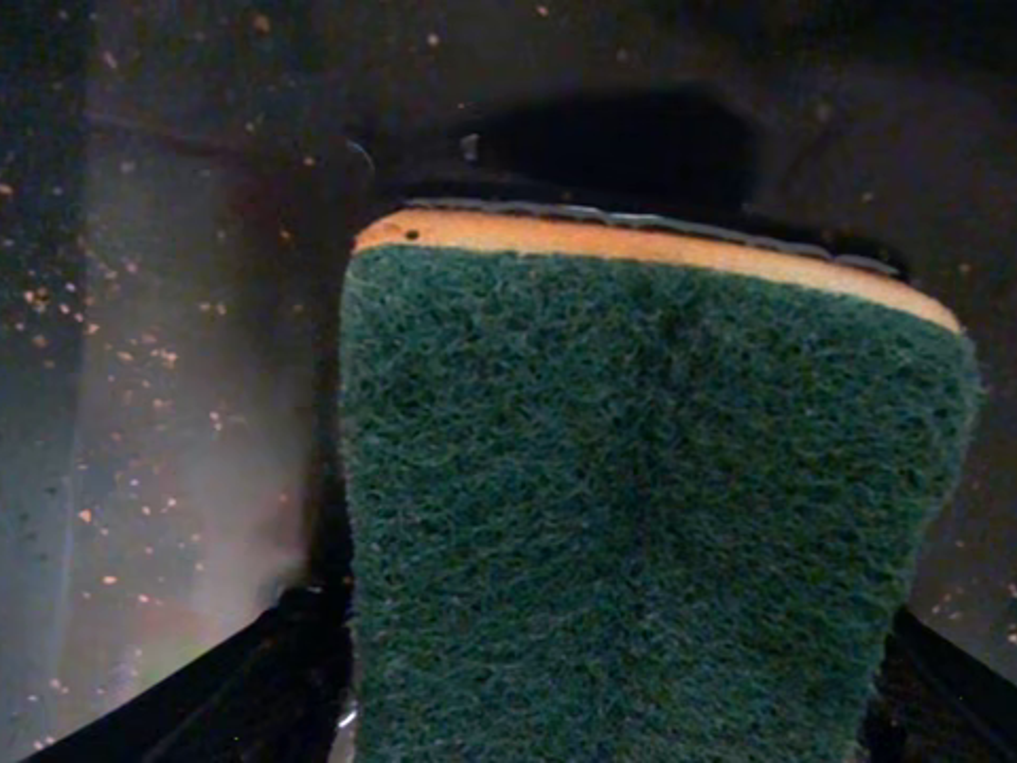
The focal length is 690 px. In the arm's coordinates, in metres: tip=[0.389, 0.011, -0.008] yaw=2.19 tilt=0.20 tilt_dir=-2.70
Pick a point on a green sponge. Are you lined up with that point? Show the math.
Green sponge: pixel (645, 509)
Going straight down, the gripper lands at: (581, 627)
Gap right in the picture ≈ 0.007 m
Gap up in the picture ≈ 0.025 m
Picture right, in the arm's axes = (cos(yaw), sin(yaw)) = (cos(2.19), sin(2.19)) = (-0.580, 0.814)
Picture up, in the arm's axes = (-sin(yaw), cos(yaw)) = (-0.814, -0.580)
Move = gap right × picture right + gap up × picture up = 0.007 × (-0.580, 0.814) + 0.025 × (-0.814, -0.580) = (-0.024, -0.009) m
Target = tip + move = (0.389, 0.011) + (-0.024, -0.009) = (0.365, 0.002) m
Distance to move = √((-0.024)² + (-0.009)²) = 0.026 m
Lined up (within 0.02 m)? 0.026 ≥ 0.02, so no
